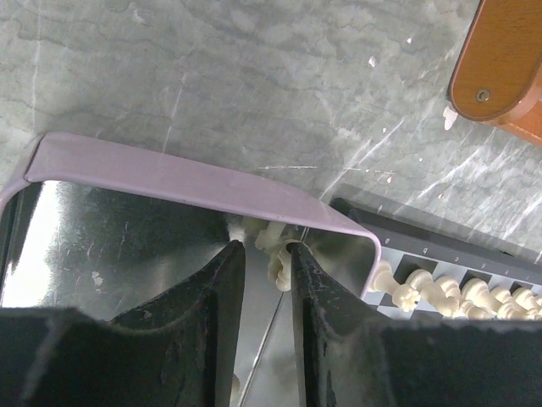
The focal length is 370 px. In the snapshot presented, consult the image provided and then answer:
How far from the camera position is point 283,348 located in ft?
0.62

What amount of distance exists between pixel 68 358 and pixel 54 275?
0.371 ft

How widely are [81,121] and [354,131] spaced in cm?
11.2

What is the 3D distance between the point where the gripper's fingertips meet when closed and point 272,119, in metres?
0.05

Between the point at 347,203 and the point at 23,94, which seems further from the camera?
the point at 347,203

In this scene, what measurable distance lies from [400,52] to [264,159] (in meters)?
0.08

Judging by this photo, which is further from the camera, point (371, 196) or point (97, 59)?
point (371, 196)

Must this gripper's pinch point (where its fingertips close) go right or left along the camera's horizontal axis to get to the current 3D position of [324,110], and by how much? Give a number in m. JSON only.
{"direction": "right", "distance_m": 0.025}

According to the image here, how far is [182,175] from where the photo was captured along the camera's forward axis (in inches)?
4.35

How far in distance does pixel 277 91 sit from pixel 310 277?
8.0 cm

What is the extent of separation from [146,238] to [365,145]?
10.8 centimetres

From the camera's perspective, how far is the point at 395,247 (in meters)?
0.18

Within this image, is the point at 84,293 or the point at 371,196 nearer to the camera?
the point at 84,293

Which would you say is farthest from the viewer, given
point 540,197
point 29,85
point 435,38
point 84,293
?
point 540,197

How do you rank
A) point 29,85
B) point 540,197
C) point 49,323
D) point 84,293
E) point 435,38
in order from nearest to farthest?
point 49,323 < point 29,85 < point 84,293 < point 435,38 < point 540,197

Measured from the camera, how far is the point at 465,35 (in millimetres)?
180

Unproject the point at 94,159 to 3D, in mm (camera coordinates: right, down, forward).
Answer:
(-46, -11, 97)

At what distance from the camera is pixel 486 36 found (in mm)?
171

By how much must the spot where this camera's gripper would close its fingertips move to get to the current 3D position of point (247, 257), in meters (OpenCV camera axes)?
(-0.009, 0.006, 0.015)

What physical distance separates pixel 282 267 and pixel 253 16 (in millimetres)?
102

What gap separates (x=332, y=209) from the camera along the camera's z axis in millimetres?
143

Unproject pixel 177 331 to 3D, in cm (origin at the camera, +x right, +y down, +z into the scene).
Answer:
(-1.6, 2.2, 6.2)

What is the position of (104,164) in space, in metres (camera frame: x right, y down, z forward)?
(-0.043, -0.010, 0.095)

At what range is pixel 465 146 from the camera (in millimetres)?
208

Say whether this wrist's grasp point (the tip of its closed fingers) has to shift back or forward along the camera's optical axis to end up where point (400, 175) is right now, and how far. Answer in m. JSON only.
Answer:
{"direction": "forward", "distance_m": 0.044}

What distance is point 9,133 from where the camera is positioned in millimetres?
114

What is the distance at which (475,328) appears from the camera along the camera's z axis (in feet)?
0.11
